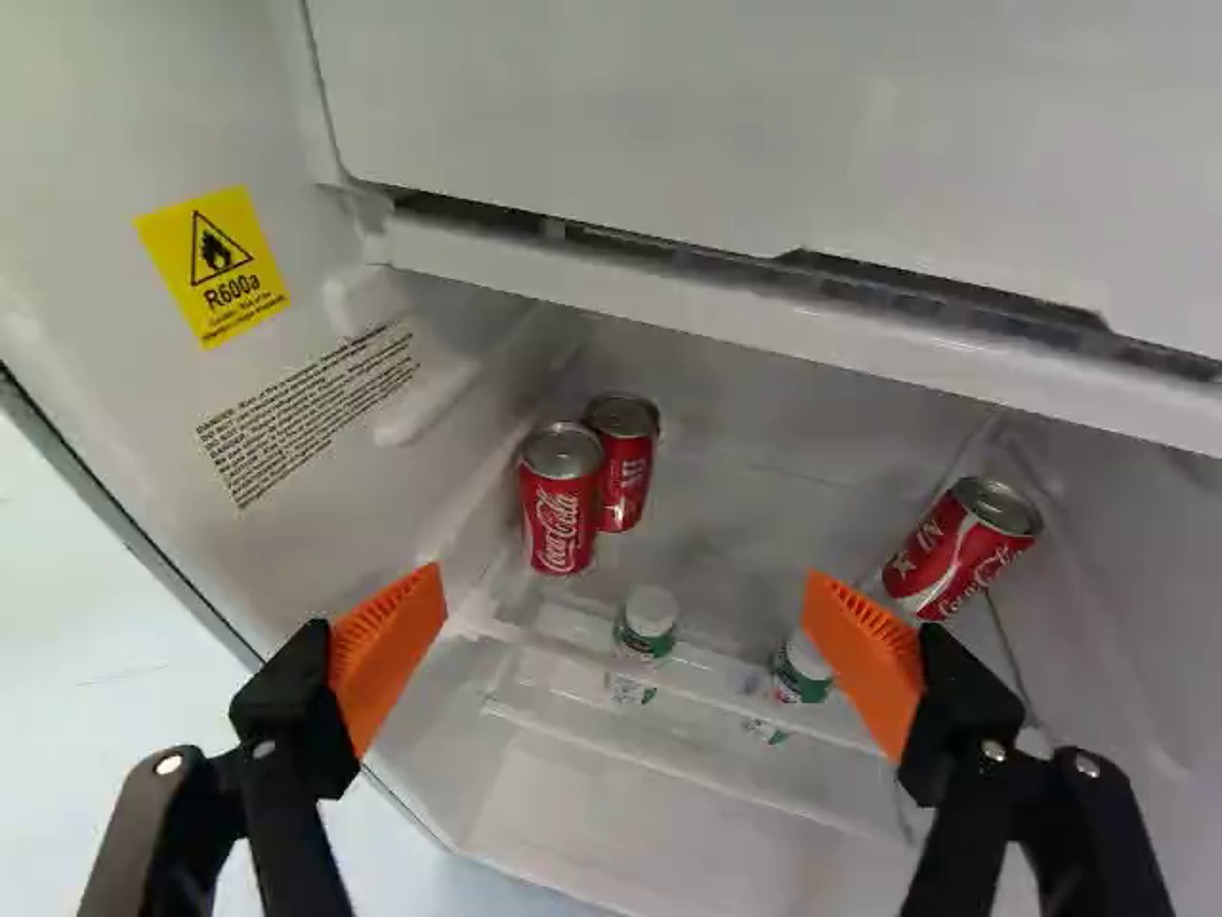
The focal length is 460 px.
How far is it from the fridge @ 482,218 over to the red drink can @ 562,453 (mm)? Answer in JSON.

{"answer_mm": 160}

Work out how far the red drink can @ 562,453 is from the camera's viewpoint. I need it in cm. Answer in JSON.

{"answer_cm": 29.1}

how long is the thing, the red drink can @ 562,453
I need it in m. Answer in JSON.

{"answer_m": 0.110}

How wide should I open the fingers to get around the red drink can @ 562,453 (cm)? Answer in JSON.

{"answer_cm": 5.1}

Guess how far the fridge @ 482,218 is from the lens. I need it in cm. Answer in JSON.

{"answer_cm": 14.7}

